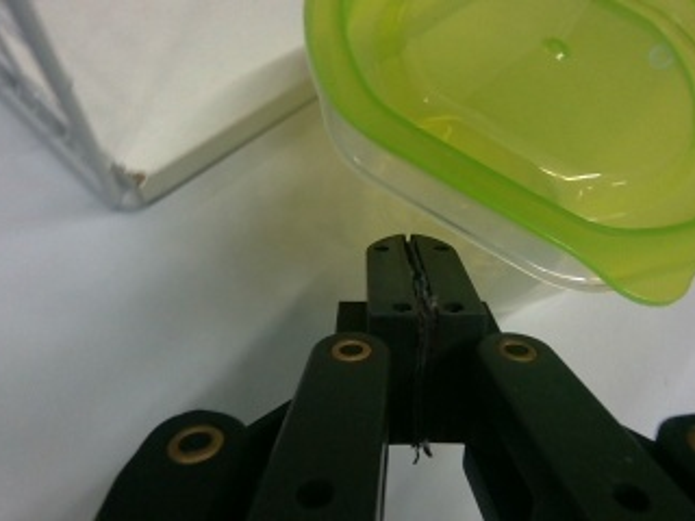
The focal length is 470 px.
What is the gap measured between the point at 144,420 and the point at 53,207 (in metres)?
0.065

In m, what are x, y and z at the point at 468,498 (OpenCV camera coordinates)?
(0.028, 0.056, 0.109)

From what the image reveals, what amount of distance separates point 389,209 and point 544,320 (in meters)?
0.055

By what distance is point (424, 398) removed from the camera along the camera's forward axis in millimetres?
78

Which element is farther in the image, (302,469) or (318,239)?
(318,239)

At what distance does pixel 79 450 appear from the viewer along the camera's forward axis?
0.105 m

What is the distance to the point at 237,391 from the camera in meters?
0.115

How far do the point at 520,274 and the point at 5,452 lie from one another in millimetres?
133

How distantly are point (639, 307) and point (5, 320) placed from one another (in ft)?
0.571

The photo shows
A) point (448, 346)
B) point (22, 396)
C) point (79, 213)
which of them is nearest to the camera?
point (448, 346)

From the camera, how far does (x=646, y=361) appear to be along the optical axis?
13.3 centimetres

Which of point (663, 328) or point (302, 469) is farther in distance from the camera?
point (663, 328)

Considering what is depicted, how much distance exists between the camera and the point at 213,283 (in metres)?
0.127

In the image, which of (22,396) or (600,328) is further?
(600,328)

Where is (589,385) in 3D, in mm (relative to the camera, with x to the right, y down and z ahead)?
(67, 35, 127)

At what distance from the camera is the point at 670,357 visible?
13.5 centimetres

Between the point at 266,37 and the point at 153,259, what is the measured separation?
8.1 cm

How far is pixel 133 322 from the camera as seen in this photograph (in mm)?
119

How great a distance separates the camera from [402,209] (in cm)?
14.0

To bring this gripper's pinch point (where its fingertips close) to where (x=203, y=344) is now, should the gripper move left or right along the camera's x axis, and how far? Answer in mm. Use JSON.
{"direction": "left", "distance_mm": 49}

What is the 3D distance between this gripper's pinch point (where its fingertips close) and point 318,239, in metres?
0.035

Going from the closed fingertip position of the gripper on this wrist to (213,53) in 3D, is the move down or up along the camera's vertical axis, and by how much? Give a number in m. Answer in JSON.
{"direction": "up", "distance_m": 0.072}

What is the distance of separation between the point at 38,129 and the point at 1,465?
0.303 ft

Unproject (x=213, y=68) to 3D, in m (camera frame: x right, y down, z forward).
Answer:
(-0.041, -0.059, 0.145)

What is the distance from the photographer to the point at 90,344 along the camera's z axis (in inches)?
4.54

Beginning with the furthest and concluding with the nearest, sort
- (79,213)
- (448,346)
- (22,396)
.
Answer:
(79,213)
(22,396)
(448,346)

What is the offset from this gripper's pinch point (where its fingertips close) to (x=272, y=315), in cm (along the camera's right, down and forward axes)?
(-3.3, 0.7, 1.2)
